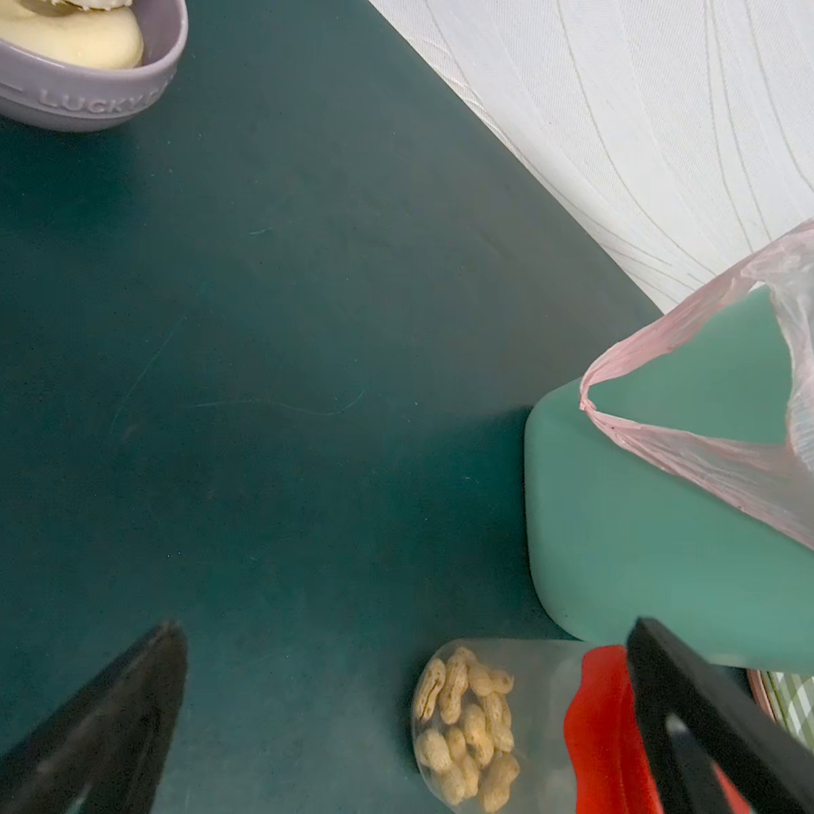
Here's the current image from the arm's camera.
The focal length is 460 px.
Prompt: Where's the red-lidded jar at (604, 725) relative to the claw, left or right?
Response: right

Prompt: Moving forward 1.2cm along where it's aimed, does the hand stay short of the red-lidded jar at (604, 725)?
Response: yep

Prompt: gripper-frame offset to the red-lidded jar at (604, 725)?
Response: right: 6.8cm, down: 7.8cm and forward: 2.9cm

